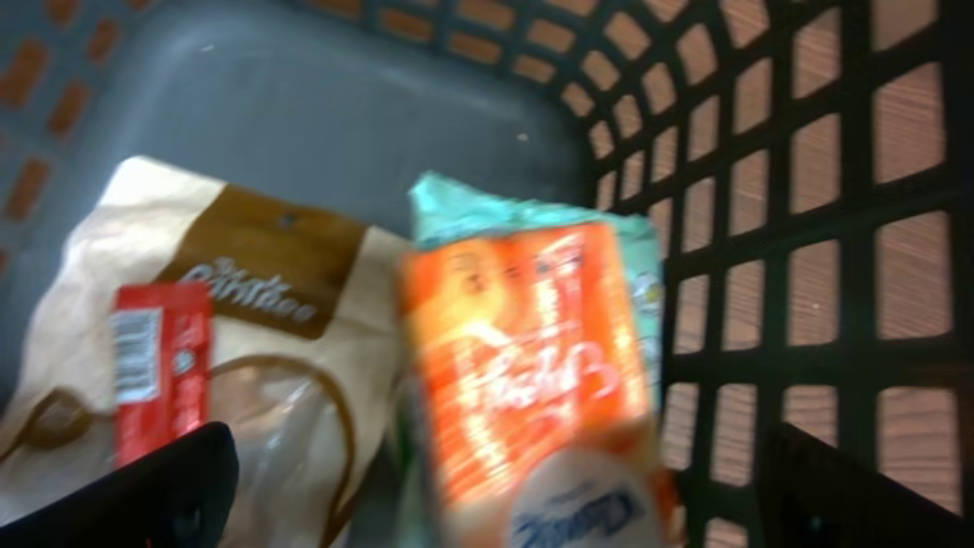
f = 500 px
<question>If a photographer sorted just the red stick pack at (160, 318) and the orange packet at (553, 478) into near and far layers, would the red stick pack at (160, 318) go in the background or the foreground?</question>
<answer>the background</answer>
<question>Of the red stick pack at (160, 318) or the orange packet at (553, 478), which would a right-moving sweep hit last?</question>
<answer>the orange packet</answer>
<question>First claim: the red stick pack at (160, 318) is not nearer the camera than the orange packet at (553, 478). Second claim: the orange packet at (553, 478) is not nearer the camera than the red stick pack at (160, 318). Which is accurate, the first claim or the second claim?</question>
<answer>the first claim</answer>
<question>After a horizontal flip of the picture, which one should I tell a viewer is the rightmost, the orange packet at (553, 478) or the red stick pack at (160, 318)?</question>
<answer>the red stick pack</answer>
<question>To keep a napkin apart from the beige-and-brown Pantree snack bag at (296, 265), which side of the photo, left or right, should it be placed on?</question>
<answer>right</answer>
